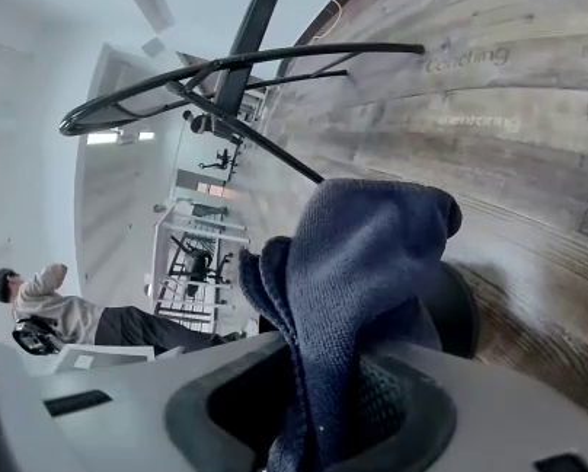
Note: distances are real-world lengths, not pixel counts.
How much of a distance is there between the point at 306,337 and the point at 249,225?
2.075 metres

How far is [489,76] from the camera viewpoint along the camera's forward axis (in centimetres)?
24.3

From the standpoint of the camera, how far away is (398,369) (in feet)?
0.216

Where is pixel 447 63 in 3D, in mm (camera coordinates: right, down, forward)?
(324, -372, 327)

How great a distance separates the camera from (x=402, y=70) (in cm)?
45.9

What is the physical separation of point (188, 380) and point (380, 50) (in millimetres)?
609

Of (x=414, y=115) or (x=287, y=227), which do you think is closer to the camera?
(x=414, y=115)

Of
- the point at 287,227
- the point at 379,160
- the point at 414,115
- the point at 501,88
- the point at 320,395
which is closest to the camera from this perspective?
the point at 320,395

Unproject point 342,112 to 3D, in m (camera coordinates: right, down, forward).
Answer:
(0.178, -0.465, 0.745)

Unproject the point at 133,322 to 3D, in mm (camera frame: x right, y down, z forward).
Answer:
(-890, 481, 1050)

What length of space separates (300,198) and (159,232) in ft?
4.170

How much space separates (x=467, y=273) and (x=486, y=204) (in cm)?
11.0

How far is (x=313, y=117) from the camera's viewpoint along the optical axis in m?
1.028

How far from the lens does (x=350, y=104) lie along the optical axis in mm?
702

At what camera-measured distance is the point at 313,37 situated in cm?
139.9

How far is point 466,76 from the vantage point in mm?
288

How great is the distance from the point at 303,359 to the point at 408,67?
674 millimetres

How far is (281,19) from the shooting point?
1299 millimetres

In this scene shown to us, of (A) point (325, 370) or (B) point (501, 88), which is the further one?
(B) point (501, 88)

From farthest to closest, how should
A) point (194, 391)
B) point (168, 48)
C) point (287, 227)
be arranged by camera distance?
point (168, 48), point (287, 227), point (194, 391)

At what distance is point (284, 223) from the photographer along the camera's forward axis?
3.767 feet

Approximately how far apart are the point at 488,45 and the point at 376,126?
34.2cm

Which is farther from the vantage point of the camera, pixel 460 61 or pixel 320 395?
pixel 460 61
